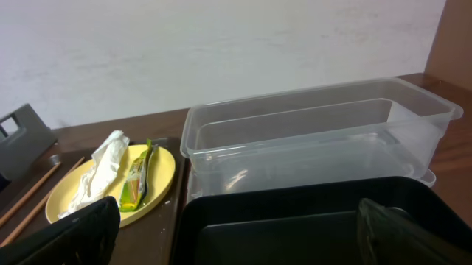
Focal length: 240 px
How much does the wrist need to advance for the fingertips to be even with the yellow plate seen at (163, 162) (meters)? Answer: roughly 0.266 metres
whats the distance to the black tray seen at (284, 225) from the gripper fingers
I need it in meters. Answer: roughly 0.205 metres
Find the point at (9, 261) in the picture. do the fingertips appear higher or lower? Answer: higher
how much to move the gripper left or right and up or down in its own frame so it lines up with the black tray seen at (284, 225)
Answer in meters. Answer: right 0.058 metres; down 0.143 metres
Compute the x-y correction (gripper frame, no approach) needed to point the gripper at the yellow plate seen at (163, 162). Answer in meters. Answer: left 0.118 metres; down 0.139 metres
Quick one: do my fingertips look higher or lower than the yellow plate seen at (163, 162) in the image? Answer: lower
